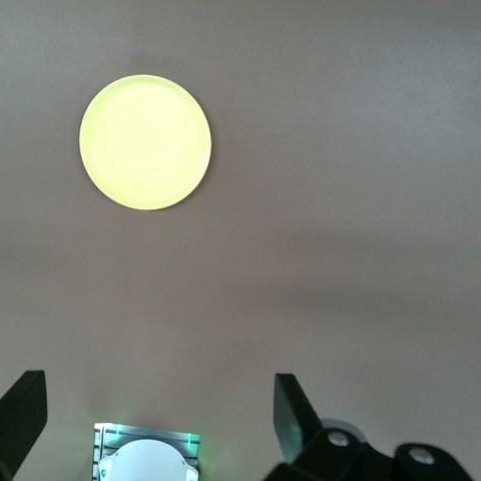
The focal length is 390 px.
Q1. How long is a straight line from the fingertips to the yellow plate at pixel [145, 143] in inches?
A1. roughly 17.5 inches

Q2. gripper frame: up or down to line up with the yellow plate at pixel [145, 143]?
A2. up

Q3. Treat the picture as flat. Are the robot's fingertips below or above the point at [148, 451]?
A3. above

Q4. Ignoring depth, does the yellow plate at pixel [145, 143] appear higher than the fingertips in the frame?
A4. yes

